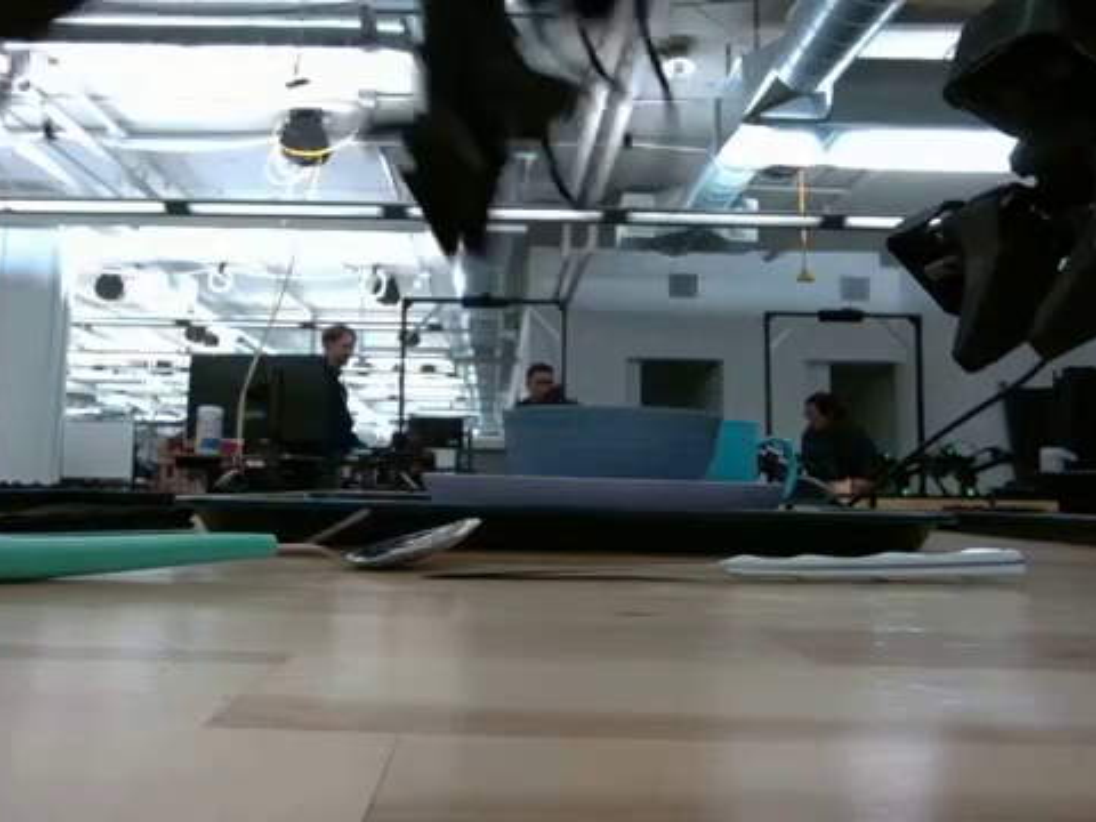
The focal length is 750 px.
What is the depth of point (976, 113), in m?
0.305
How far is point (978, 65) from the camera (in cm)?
28.3
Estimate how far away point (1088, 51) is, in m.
0.261
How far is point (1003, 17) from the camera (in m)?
0.280
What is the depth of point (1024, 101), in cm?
29.2
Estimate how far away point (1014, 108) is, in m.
0.297
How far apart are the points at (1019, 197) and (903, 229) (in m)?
0.051
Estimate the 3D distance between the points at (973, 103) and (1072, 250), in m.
0.076
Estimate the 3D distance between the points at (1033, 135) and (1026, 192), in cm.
2.3
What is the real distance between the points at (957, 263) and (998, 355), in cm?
8.8
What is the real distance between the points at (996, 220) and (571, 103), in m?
0.251
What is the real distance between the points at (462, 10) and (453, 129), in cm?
8.3
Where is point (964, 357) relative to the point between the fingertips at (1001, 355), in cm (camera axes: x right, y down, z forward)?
-0.5, 0.0, 1.3
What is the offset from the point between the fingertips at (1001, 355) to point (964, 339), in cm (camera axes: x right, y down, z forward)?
-0.3, -0.7, 1.5
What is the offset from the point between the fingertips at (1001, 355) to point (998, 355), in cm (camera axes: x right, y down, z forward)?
1.0, -0.1, 1.6
